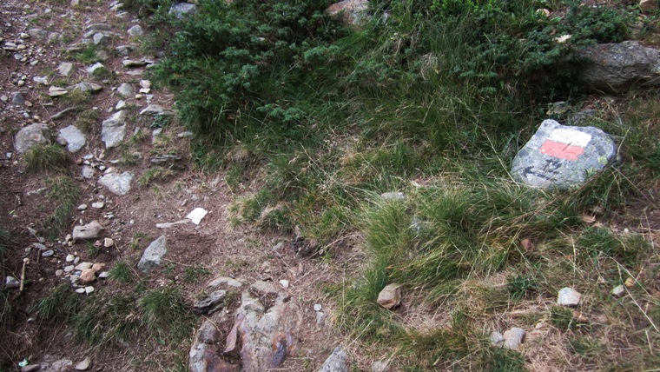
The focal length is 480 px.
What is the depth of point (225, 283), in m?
3.24
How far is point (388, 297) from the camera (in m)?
2.74
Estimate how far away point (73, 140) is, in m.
4.39
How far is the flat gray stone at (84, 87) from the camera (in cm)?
484.4
